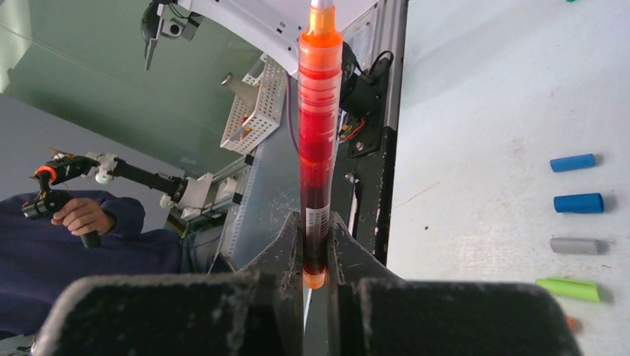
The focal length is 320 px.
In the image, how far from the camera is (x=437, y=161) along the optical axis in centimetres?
41.3

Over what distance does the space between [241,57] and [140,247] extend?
874 millimetres

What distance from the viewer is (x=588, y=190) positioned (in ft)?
0.894

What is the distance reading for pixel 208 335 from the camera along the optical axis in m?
0.031

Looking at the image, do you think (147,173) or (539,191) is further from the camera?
(147,173)

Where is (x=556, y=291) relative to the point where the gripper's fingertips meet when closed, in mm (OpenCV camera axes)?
(194, 74, 107)

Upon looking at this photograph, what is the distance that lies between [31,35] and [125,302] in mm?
1923

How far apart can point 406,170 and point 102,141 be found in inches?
83.02

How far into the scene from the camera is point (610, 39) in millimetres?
308

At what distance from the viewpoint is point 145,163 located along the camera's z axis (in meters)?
2.070

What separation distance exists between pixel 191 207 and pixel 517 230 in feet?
3.252

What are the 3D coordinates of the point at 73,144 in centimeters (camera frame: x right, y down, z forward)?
(-143.5, -19.7, 185.7)

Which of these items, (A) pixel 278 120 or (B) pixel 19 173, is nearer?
(A) pixel 278 120

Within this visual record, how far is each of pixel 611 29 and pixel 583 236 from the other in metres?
0.211

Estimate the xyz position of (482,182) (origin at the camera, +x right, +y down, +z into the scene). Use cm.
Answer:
(18.3, 0.5, 35.3)

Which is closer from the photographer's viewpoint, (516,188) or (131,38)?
(516,188)

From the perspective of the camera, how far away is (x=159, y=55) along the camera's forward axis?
1.421m

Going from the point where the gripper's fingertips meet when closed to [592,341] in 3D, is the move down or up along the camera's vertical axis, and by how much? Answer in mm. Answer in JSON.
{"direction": "down", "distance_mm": 103}

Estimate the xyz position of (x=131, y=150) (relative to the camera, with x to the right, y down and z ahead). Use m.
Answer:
(-1.195, -0.177, 2.043)

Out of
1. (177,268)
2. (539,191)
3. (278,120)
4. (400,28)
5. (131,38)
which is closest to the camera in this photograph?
(539,191)

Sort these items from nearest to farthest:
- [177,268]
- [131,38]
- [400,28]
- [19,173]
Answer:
[400,28] → [177,268] → [131,38] → [19,173]

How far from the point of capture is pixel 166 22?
2.812ft

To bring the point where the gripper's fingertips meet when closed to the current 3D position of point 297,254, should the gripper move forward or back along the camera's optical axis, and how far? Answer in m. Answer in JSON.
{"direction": "back", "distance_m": 0.055}

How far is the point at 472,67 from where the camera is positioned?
0.429 metres

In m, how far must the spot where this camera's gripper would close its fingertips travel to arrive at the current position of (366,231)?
0.325

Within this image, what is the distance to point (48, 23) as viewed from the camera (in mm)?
1312

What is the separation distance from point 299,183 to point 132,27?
1151 millimetres
